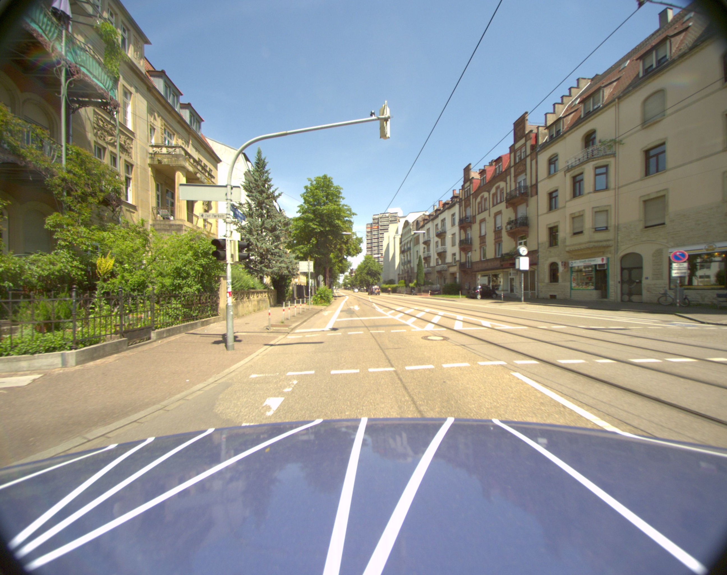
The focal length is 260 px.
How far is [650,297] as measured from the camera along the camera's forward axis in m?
17.1

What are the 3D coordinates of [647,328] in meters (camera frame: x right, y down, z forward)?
(11.28, 1.52, 10.20)

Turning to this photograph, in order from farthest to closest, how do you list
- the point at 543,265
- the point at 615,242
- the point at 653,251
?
the point at 543,265
the point at 615,242
the point at 653,251

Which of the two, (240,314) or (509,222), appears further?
(509,222)

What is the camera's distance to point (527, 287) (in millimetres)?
28415

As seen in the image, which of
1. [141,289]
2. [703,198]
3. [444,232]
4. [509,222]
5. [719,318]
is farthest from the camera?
[444,232]

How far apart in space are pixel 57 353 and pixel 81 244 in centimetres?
578

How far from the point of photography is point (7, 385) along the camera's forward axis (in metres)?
4.34

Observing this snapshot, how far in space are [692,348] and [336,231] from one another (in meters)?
22.6

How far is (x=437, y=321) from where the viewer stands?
477 inches

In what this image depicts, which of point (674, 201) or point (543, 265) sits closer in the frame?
point (674, 201)

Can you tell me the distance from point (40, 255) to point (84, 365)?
28.4 feet

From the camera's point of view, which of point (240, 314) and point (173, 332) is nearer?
point (173, 332)

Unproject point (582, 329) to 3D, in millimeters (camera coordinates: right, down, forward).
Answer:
(8346, 1489, 9779)

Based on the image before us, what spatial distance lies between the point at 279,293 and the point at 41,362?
64.3 feet

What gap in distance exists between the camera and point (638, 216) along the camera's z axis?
1776 cm

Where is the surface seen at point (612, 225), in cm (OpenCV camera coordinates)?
(1865, -492, 1924)

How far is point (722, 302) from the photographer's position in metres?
13.9

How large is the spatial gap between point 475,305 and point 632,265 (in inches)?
431

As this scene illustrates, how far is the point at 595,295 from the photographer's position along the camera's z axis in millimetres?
20610

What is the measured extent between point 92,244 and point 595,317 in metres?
23.0

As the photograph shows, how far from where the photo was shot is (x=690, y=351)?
625 centimetres

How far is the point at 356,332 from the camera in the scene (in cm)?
956
